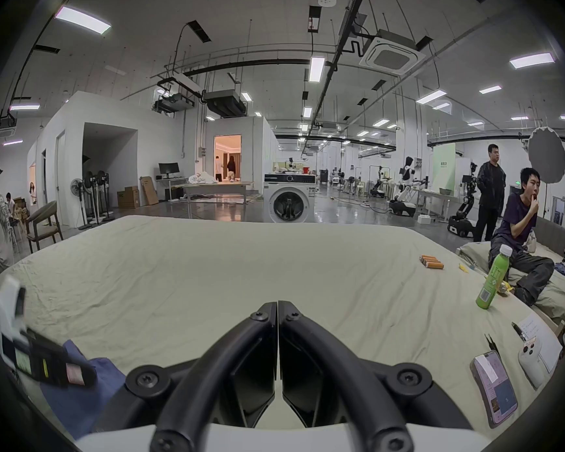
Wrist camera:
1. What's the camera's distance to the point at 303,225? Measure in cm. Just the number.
101
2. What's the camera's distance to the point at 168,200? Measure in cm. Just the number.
540
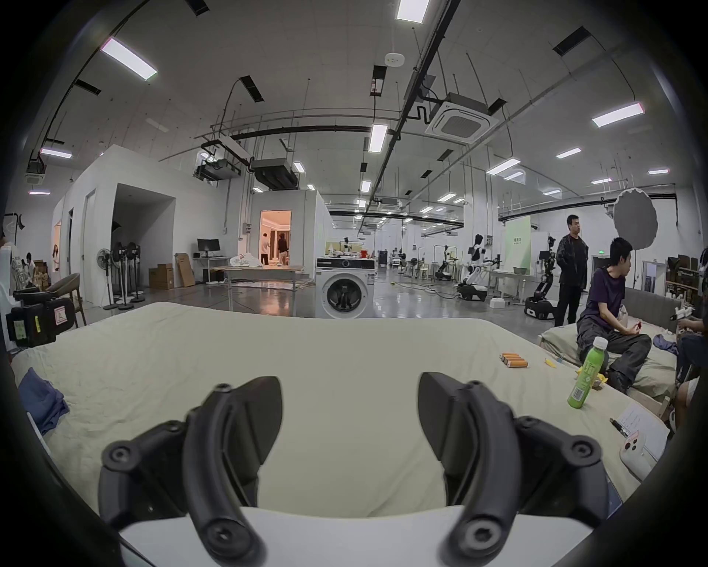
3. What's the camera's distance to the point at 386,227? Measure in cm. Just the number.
790
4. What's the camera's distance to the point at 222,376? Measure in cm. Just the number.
43
